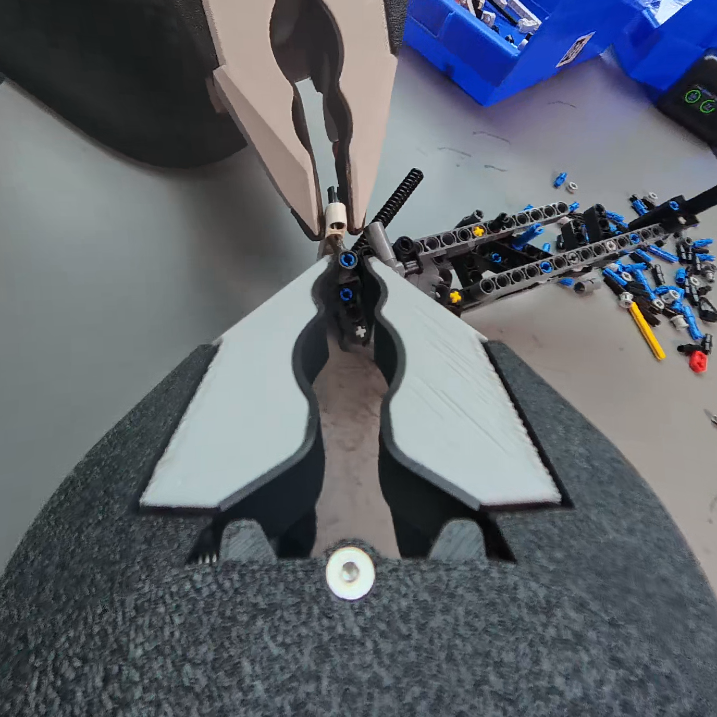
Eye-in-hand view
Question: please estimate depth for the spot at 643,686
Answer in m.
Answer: 0.049 m.

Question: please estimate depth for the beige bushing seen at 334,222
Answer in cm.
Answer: 14.2 cm.

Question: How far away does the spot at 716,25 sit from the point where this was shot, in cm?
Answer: 38.1 cm.

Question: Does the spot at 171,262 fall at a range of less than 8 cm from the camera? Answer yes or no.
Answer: No.

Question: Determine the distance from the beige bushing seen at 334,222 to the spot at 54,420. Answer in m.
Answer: 0.125 m.

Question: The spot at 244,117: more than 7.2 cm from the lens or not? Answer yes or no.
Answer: Yes.

